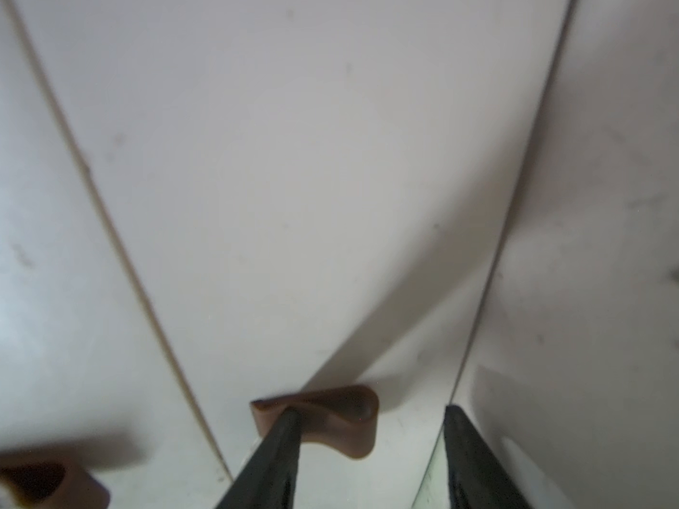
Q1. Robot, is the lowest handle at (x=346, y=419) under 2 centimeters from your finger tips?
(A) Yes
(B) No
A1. (A)

